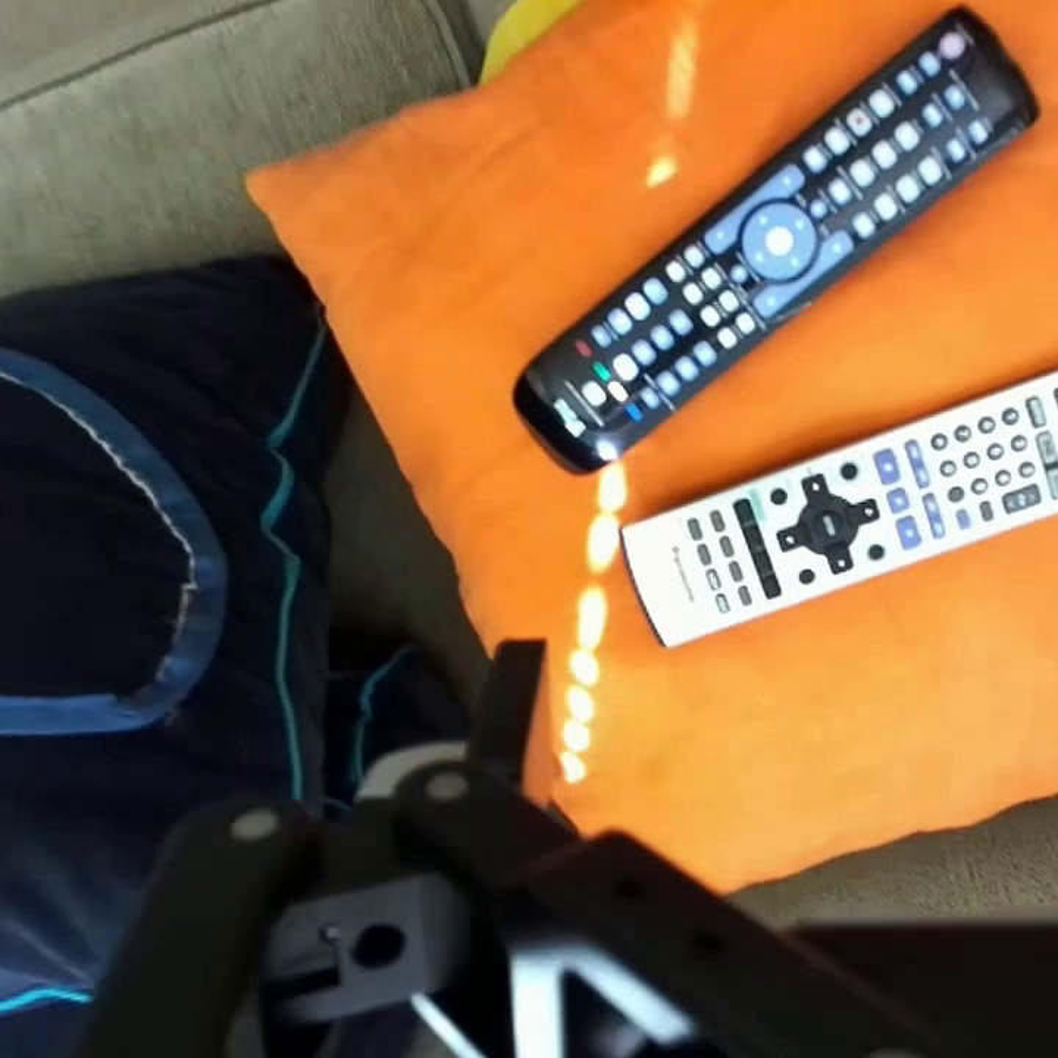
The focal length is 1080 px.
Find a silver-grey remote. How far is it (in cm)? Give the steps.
Location: (880, 500)
Edge pixels: (861, 441), (905, 564)
Apparent span = sqrt((905 - 861)^2 + (564 - 441)^2) = 131 px
True span: about 5.0 cm
Distance from the camera = focal length * true span / apparent span = 1080 * 5.0 / 131 = 41.2 cm
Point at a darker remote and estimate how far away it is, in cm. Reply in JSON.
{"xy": [779, 237], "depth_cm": 37.8}
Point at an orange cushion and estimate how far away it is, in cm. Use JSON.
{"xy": [942, 720], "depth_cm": 42.7}
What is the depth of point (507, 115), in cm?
42.9
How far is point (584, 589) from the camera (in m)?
0.437
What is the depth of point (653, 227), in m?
0.405
